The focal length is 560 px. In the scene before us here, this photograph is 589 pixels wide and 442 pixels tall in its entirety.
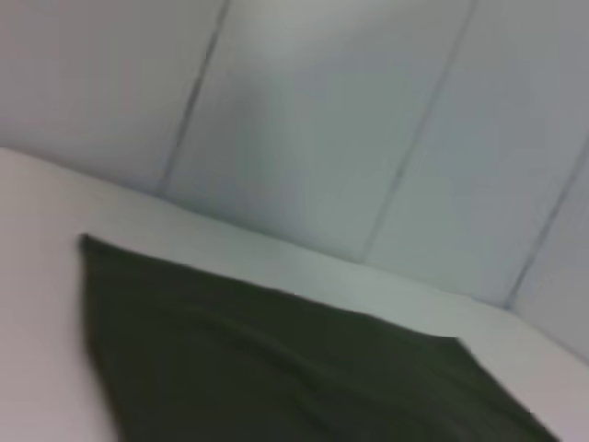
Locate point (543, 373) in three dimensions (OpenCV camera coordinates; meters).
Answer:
(0.393, 0.229, 0.872)

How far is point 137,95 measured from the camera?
2.860 ft

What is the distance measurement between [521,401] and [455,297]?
0.445 meters

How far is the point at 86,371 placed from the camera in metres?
0.384

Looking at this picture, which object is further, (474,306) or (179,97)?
(474,306)

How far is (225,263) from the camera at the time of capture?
736mm

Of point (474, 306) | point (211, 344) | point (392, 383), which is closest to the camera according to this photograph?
point (211, 344)

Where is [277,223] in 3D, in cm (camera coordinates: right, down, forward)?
(-1.9, -0.3, 99.3)

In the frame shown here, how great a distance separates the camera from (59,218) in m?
0.644

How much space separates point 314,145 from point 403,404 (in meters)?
0.533

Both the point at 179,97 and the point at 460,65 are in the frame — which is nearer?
the point at 179,97

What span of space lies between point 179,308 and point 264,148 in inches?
18.27

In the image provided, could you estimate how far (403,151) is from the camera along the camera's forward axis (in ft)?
3.367

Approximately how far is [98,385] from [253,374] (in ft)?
0.456

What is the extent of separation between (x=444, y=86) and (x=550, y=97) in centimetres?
24.6

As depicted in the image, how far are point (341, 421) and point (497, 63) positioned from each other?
2.645ft

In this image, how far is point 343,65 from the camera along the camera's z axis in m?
0.939

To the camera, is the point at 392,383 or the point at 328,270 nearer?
the point at 392,383

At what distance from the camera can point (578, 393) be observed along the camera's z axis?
0.845 meters

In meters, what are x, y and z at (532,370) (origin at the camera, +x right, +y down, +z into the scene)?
(0.369, 0.221, 0.856)

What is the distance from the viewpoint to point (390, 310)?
849 mm

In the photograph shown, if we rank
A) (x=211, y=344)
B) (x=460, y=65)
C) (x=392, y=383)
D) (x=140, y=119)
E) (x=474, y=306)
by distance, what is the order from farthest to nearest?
(x=474, y=306)
(x=460, y=65)
(x=140, y=119)
(x=392, y=383)
(x=211, y=344)

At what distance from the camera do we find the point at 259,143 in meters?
0.940
